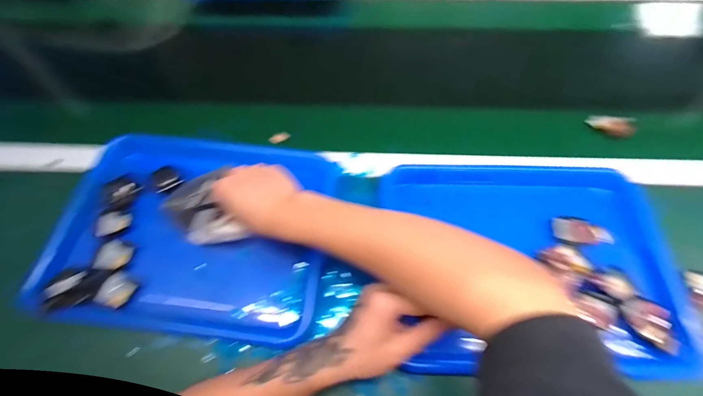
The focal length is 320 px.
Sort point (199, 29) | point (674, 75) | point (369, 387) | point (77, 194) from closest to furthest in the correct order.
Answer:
point (369, 387), point (77, 194), point (199, 29), point (674, 75)

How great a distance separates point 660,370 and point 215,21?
98.7cm

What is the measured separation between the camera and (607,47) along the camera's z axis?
0.86 meters

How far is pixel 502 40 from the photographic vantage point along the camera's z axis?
0.87m

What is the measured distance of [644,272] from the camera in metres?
0.38

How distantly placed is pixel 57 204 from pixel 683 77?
56.48 inches

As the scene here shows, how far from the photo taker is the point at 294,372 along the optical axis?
295mm

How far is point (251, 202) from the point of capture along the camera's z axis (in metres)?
0.36

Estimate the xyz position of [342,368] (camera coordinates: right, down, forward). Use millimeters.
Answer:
(-8, 155, 293)

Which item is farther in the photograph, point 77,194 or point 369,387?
point 77,194

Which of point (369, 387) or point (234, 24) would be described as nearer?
point (369, 387)

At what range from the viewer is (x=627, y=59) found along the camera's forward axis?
2.844 feet

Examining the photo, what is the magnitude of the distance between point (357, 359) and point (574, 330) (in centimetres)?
17.5

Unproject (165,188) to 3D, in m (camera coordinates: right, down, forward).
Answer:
(-0.260, -0.014, 0.450)

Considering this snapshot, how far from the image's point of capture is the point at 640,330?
1.172ft

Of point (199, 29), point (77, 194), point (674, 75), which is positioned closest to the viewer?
point (77, 194)

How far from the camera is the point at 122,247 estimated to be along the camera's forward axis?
413 mm

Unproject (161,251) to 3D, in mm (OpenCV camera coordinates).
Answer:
(-241, 68, 408)

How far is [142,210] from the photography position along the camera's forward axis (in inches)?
17.05

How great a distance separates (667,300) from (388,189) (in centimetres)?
34.0

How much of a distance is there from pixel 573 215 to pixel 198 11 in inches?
32.24

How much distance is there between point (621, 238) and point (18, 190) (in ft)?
2.75

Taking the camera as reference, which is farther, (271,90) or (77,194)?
(271,90)
